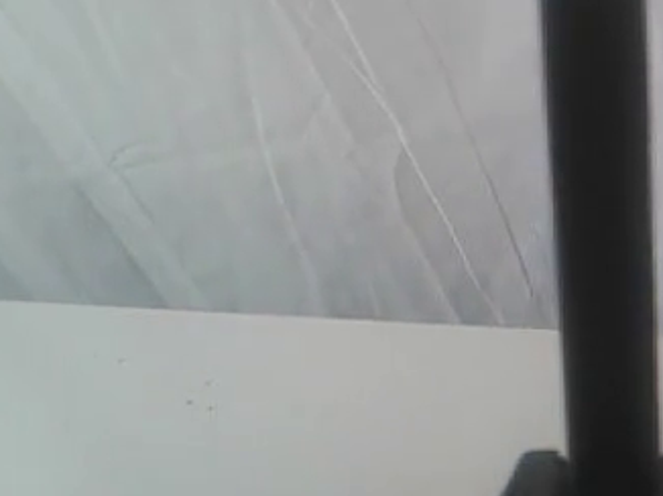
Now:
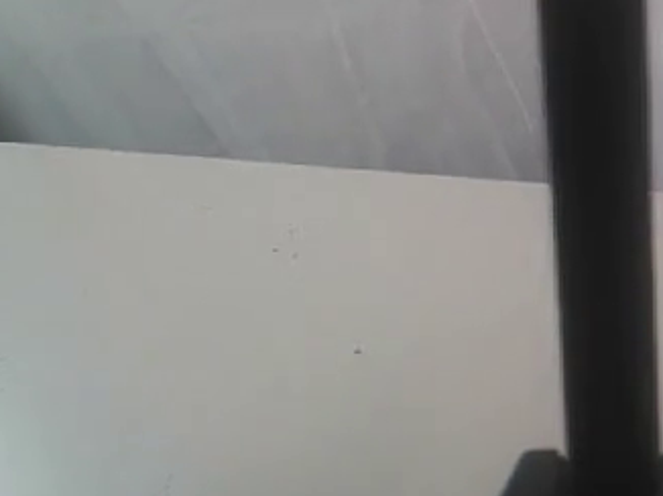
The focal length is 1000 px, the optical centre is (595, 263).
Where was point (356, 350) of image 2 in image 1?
out of view
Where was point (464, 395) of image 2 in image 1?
out of view
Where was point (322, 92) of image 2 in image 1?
[255, 233]
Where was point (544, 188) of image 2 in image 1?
[471, 327]
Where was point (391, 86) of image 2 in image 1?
[324, 227]
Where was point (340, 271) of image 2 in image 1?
[258, 417]
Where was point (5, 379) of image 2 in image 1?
out of view
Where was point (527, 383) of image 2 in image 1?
out of view
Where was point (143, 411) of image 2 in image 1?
out of view
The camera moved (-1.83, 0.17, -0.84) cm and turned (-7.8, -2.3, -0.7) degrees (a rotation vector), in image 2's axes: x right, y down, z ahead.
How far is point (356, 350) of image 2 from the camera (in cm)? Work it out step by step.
In image 1: out of view, so can't triangulate
Depth by eye: about 53.5 cm
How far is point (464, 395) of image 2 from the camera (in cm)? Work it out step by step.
In image 1: out of view, so can't triangulate
Depth by eye: about 47.9 cm
